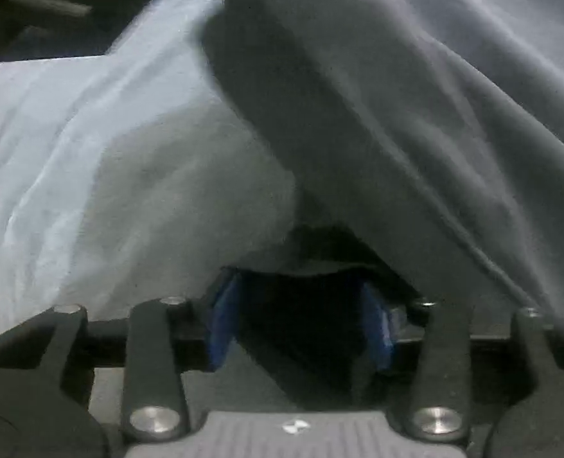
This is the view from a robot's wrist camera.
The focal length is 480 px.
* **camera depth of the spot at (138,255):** 28.8 cm
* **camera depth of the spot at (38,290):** 33.4 cm
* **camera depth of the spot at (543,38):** 20.1 cm
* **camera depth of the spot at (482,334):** 8.8 cm
